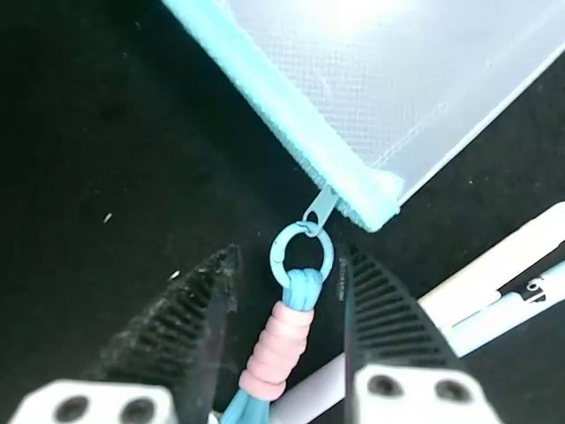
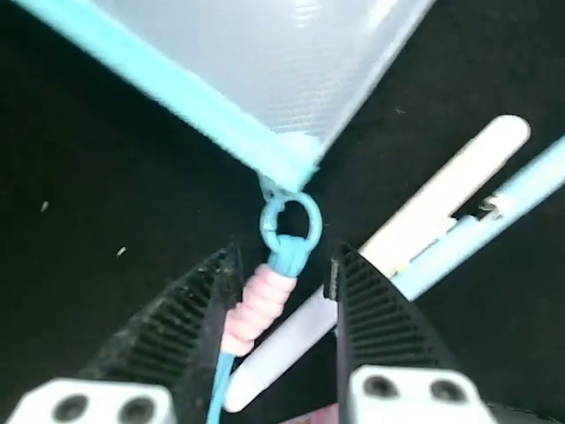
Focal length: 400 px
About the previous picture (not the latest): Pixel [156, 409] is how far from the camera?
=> It's roughly 71 millimeters from the lens.
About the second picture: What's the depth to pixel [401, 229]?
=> I'd say 139 millimeters.
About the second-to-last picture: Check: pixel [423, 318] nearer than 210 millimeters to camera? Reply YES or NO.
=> YES.
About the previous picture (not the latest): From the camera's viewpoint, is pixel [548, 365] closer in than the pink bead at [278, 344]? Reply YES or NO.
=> NO.
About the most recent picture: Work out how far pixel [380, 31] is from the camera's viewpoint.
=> About 133 millimeters from the camera.
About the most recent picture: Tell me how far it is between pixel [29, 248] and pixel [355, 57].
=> roughly 127 millimeters
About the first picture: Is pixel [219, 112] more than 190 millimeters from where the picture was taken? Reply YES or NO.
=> NO.
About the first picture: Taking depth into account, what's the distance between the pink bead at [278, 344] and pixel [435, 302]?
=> ~59 millimeters
